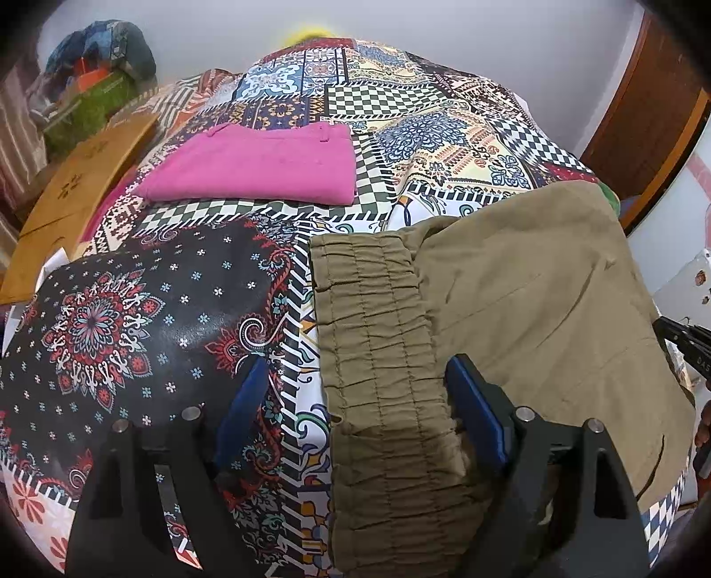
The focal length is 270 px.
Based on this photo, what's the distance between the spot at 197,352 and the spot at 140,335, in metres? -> 0.039
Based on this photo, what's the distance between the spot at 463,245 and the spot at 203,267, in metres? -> 0.170
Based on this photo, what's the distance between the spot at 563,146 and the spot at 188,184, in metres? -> 2.532
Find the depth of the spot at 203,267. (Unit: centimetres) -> 16.1
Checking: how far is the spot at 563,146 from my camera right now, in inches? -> 60.9
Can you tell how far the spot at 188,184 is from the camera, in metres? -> 0.223
